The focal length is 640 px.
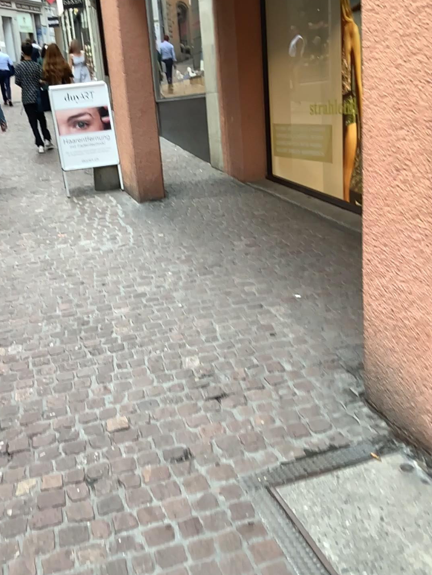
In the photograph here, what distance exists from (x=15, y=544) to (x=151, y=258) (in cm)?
285

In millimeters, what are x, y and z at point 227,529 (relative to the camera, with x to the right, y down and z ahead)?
(38, 815, 2152)

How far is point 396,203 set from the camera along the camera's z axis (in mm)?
2410

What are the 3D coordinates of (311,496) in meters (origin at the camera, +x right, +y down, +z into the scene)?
(0.34, 0.74, 2.28)

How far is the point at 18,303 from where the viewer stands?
4144 millimetres

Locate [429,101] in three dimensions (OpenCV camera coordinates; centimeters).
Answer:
(72, -63, 219)

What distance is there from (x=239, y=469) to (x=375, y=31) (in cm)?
169

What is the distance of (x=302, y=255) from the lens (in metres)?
4.61

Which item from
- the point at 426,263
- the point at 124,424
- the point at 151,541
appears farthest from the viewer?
the point at 124,424

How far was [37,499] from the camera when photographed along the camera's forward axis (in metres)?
2.35

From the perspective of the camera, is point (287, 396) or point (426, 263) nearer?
point (426, 263)

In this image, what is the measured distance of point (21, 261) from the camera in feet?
16.1

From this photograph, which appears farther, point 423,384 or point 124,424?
point 124,424

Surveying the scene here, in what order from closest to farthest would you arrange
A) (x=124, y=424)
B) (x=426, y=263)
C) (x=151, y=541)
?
1. (x=151, y=541)
2. (x=426, y=263)
3. (x=124, y=424)

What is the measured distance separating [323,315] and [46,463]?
5.86ft

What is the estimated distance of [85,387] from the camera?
311cm

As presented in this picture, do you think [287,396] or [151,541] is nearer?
[151,541]

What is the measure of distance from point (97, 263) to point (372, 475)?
289 centimetres

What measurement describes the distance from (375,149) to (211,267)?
2210 mm

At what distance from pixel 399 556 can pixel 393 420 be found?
729 mm

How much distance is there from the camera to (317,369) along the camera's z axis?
3.11m

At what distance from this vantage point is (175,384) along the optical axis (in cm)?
307

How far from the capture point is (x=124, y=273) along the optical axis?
4511 mm
